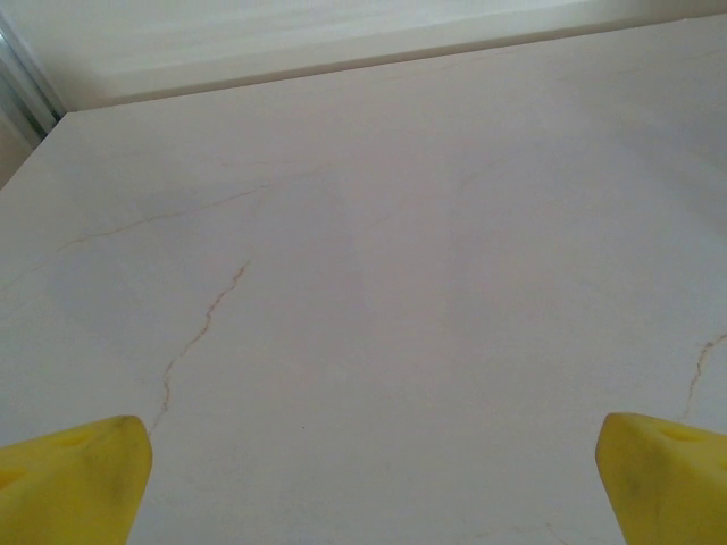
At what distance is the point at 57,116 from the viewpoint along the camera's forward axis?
0.44m

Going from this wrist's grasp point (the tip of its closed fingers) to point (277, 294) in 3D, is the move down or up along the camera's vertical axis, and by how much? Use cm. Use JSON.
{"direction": "up", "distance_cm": 2.3}

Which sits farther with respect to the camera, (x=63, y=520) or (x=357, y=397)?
(x=357, y=397)

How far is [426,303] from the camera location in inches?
8.26

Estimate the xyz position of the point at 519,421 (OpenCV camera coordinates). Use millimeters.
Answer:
(59, 57, 167)

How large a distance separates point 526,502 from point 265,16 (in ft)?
1.30

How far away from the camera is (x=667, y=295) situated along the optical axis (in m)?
0.19

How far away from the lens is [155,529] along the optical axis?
0.16 m

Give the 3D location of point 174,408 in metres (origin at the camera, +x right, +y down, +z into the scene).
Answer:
(-0.082, 0.059, 0.192)

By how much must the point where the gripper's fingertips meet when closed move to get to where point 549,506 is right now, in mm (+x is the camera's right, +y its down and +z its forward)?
(60, 43, 54)

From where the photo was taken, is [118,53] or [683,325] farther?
[118,53]

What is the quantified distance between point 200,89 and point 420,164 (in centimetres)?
25.8

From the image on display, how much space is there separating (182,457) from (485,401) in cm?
12.2

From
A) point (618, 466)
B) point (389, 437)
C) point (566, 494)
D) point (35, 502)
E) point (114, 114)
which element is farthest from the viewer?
point (114, 114)

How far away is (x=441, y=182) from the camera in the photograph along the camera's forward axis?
268mm

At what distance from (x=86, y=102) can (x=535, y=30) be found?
0.42m

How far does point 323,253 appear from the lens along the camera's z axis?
0.24m

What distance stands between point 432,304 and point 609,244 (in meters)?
0.09

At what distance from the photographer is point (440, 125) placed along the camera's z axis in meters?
0.31

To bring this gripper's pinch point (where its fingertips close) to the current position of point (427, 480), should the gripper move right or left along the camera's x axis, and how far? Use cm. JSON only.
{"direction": "right", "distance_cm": 2.1}

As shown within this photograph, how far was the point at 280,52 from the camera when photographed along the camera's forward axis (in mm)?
400

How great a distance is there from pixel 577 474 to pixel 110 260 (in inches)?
10.32

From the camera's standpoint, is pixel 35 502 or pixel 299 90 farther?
pixel 299 90

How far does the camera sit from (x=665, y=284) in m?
0.20

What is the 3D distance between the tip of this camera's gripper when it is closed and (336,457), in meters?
0.08

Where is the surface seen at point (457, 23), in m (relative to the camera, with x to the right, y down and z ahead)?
(0.081, -0.216, 0.386)

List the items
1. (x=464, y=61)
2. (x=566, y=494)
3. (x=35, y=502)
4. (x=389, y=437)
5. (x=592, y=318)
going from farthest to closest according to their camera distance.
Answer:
(x=464, y=61) → (x=592, y=318) → (x=389, y=437) → (x=566, y=494) → (x=35, y=502)
